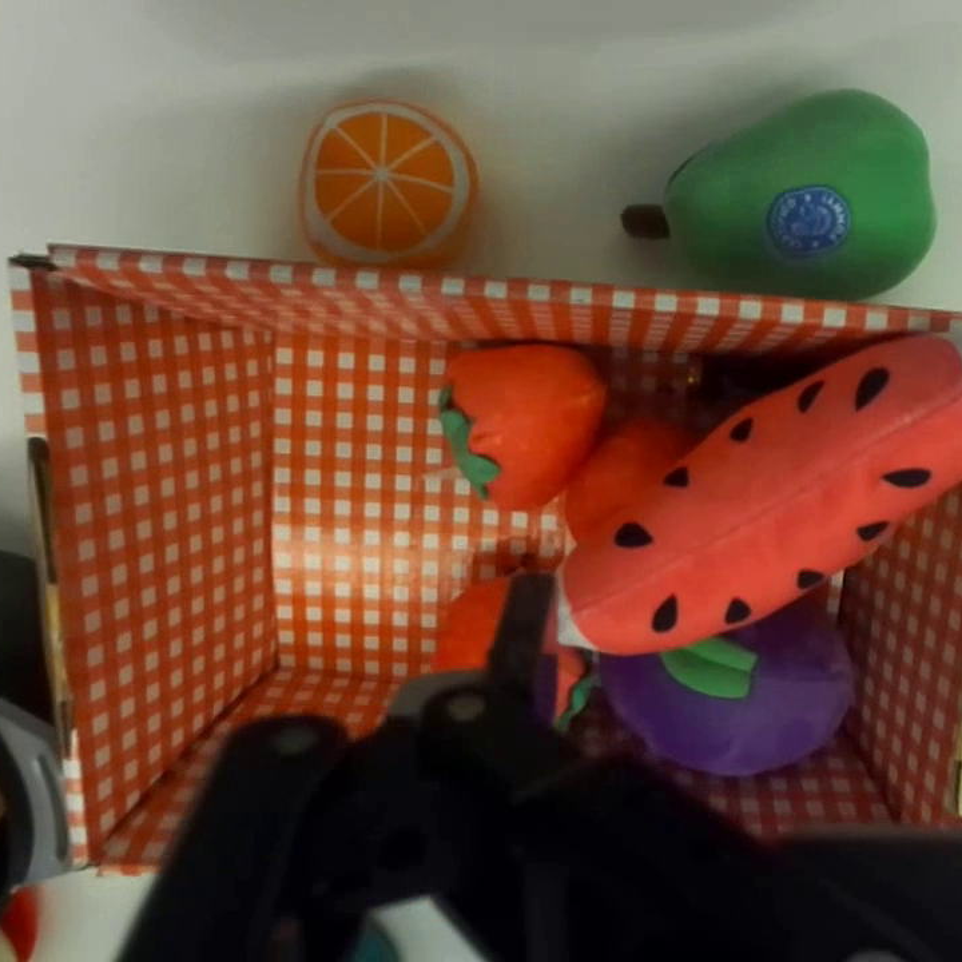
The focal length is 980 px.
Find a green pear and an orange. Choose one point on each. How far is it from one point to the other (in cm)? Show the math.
Green pear: pixel (823, 201), depth ≈ 27.5 cm
Orange: pixel (385, 185), depth ≈ 29.2 cm
Offset across the image ≈ 12.7 cm
Depth offset = 29.2 - 27.5 = 1.7 cm
Distance = √(offset across the image² + depth offset²) = √(12.7² + 1.7²) = 12.8 cm
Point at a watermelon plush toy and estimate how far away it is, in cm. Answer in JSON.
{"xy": [783, 495], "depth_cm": 24.7}
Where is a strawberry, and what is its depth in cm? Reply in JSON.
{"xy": [527, 421], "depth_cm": 29.9}
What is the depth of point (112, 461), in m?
0.277
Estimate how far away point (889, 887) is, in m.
0.088
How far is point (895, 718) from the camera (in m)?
0.316
